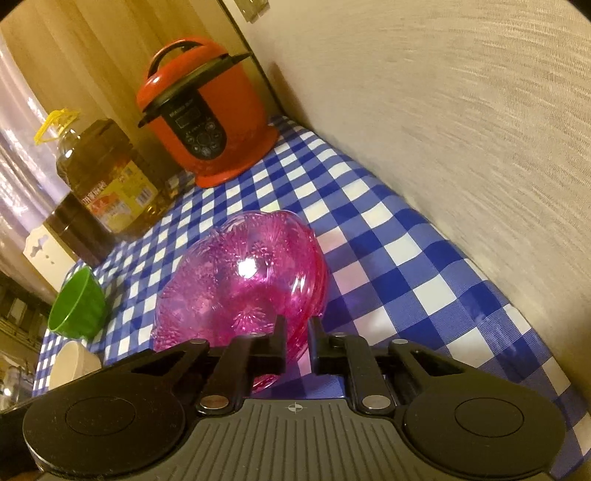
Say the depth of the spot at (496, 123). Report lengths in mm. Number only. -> 104
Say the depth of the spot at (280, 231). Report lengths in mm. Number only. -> 221
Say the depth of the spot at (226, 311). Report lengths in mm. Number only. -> 242
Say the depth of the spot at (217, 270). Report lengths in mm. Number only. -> 256
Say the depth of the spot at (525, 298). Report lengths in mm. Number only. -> 146
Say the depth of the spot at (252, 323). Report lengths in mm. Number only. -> 228
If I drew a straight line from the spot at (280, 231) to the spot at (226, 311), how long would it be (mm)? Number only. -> 89
